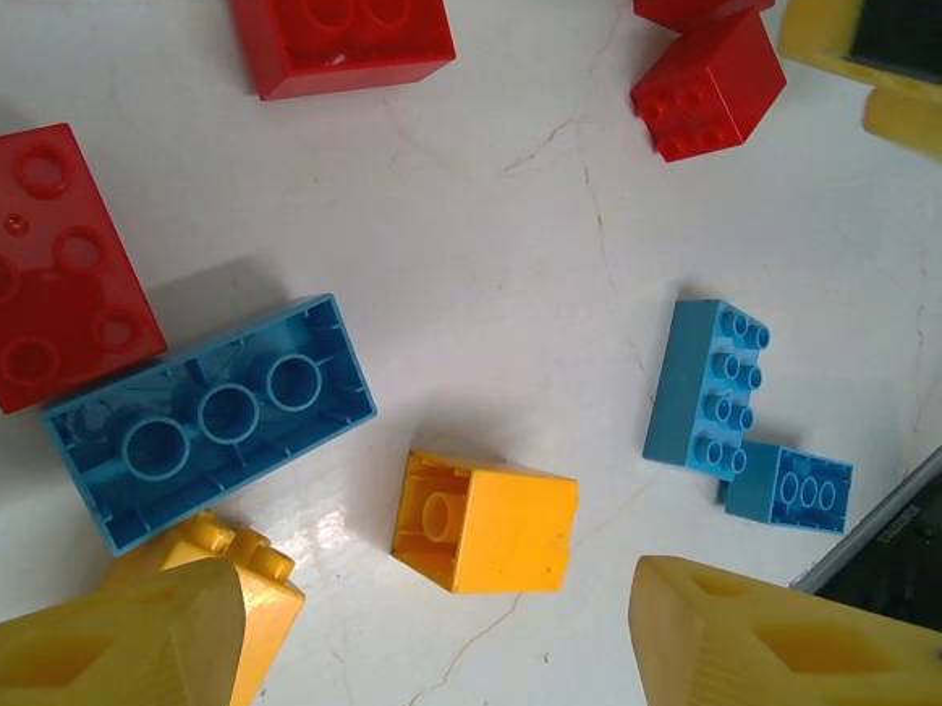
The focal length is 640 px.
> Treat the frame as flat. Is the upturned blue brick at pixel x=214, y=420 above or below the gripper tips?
In the frame, the upturned blue brick at pixel x=214, y=420 is above the gripper tips.
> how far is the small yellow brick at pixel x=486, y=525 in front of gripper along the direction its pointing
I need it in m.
Approximately 0.058 m.
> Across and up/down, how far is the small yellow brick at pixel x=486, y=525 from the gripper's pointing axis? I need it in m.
It's 0.014 m to the right and 0.038 m down in the gripper's frame.
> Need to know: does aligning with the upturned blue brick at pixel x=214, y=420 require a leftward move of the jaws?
yep
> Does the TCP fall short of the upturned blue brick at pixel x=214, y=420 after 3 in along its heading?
nope
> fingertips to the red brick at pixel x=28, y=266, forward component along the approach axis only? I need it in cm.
4.3 cm more.
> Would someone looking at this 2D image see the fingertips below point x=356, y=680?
Nope.
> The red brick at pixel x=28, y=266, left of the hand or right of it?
Should be left.
